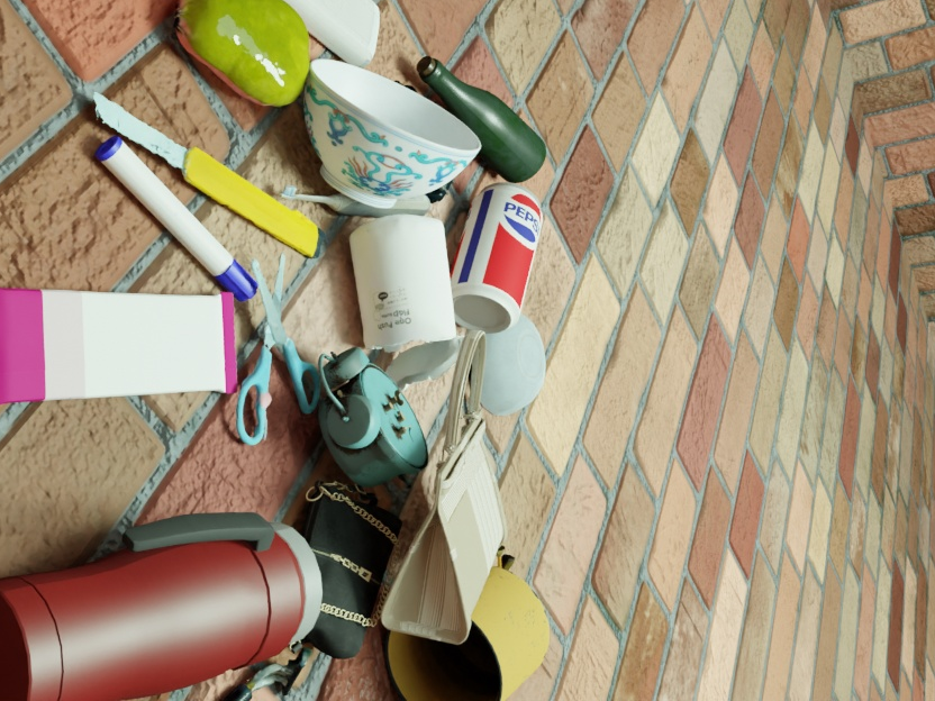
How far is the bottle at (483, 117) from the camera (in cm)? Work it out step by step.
Edge pixels: (418, 62), (536, 172)
Actual span ≈ 15.4 cm
Span in pixels = √((536 − 418)² + (172 − 62)²) = 161 px
Focal length ≈ 1030 px
Distance from the camera = focal length × actual span ÷ span in pixels = 1030 × 15.4 ÷ 161 = 98.5 cm
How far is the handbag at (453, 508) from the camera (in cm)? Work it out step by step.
Edge pixels: (485, 337), (394, 633)
Actual span ≈ 23.0 cm
Span in pixels = √((485 − 394)² + (633 − 337)²) = 310 px
Distance from the camera = focal length × actual span ÷ span in pixels = 1030 × 23.0 ÷ 310 = 76.4 cm
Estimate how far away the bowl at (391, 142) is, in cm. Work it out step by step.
Edge pixels: (305, 81), (474, 160)
Actual span ≈ 14.4 cm
Span in pixels = √((474 − 305)² + (160 − 81)²) = 187 px
Distance from the camera = focal length × actual span ÷ span in pixels = 1030 × 14.4 ÷ 187 = 79.3 cm
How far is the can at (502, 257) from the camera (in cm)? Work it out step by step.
Edge pixels: (512, 182), (476, 330)
Actual span ≈ 14.0 cm
Span in pixels = √((512 − 476)² + (330 − 182)²) = 152 px
Distance from the camera = focal length × actual span ÷ span in pixels = 1030 × 14.0 ÷ 152 = 94.9 cm
